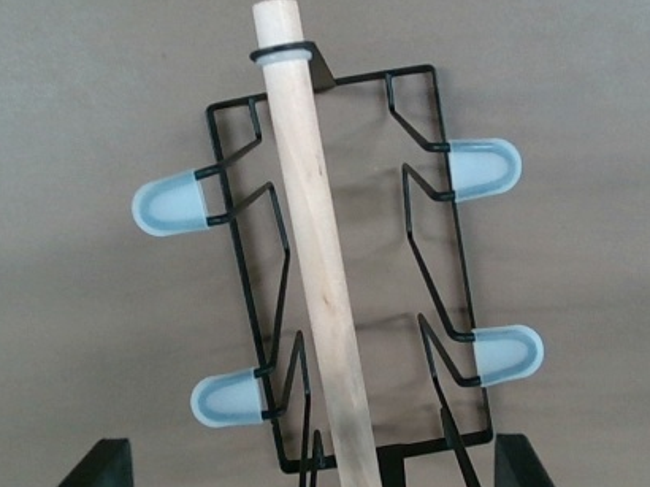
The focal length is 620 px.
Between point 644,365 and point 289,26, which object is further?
point 644,365

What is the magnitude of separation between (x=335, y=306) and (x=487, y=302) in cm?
19.7

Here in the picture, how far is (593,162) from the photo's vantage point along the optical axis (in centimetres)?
34.4

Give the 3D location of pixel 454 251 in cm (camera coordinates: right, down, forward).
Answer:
(7.6, 0.4, 35.9)

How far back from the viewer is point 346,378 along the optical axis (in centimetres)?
19.6

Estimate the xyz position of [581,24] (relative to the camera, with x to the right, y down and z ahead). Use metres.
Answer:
(0.143, -0.122, 0.331)

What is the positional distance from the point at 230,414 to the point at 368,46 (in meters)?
0.215

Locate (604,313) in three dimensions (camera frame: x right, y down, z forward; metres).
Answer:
(0.167, 0.042, 0.360)

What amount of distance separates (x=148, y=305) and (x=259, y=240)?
79mm

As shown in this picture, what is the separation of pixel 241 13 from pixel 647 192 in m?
0.254

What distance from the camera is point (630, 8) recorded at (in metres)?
0.327

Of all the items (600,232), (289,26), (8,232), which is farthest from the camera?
(8,232)

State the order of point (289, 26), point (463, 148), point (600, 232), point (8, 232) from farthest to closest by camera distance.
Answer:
point (8, 232) → point (600, 232) → point (463, 148) → point (289, 26)

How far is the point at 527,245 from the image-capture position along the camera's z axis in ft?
1.167

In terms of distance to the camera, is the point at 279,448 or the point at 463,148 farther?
the point at 279,448

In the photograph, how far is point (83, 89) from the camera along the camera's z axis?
1.165ft

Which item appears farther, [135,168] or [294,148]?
[135,168]

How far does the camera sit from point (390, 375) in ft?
1.233

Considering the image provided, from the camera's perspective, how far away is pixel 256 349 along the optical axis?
1.236ft

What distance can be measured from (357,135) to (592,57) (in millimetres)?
139

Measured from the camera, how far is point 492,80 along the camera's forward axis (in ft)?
1.114

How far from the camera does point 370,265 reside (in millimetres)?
364

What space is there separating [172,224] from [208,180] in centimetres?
15.5
